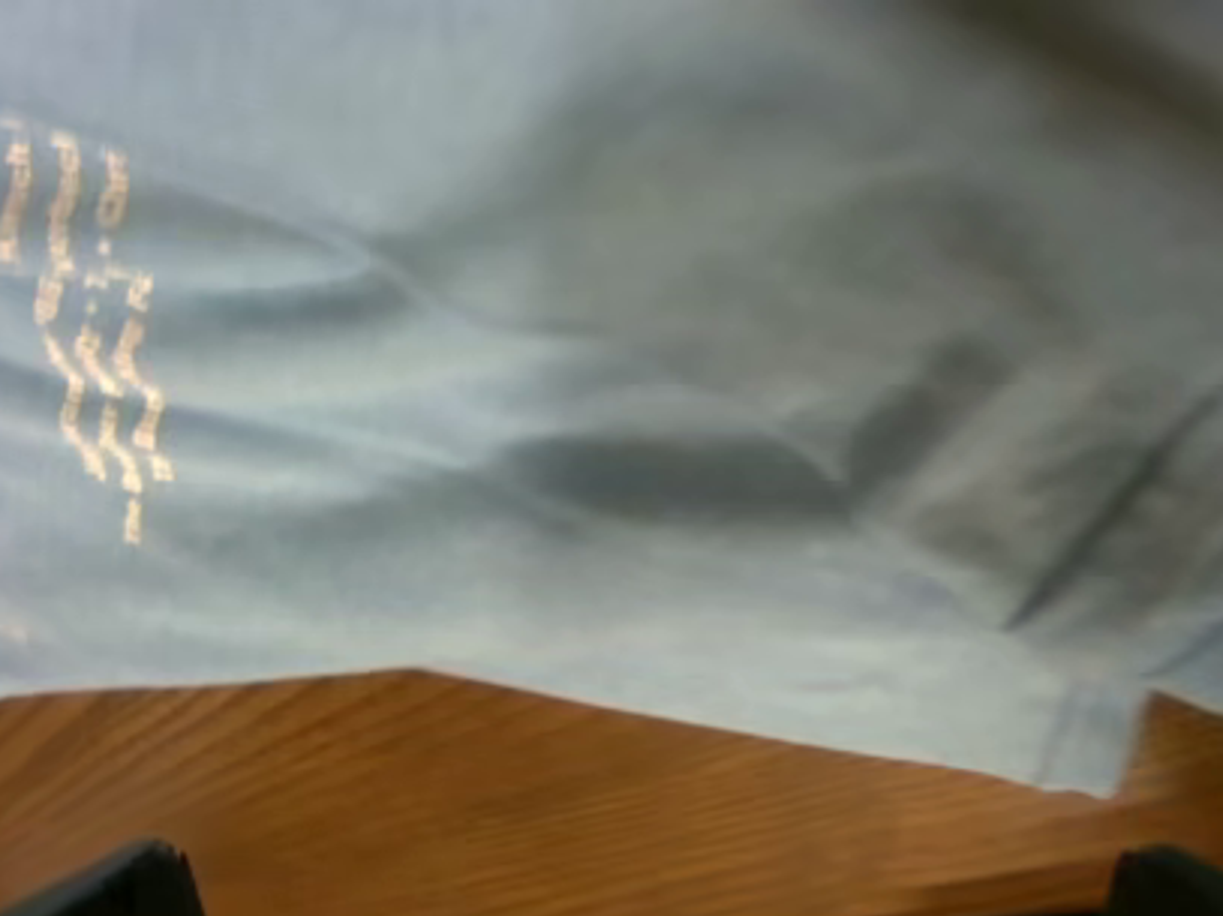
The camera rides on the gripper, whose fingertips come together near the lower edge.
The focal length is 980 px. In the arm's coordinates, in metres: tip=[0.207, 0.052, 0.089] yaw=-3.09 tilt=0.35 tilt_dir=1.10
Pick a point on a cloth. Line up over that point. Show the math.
Cloth: pixel (815, 373)
Where the gripper would land: (752, 370)
Error right in the picture ≈ 0.011 m
Error up in the picture ≈ 0.000 m
Picture right, in the arm's axes = (cos(yaw), sin(yaw)) = (cos(-3.09), sin(-3.09)) = (-0.999, -0.052)
Picture up, in the arm's axes = (-sin(yaw), cos(yaw)) = (0.052, -0.999)
Move = error right * picture right + error up * picture up = 0.011 * (-0.999, -0.052) + 0.000 * (0.052, -0.999) = (-0.011, -0.001) m
New position = tip + move = (0.207, 0.052) + (-0.011, -0.001) = (0.196, 0.051) m
Distance to move = sqrt((-0.011)^2 + (-0.001)^2) = 0.011 m
Already lined up (within 0.02 m)? 0.011 < 0.02, so yes
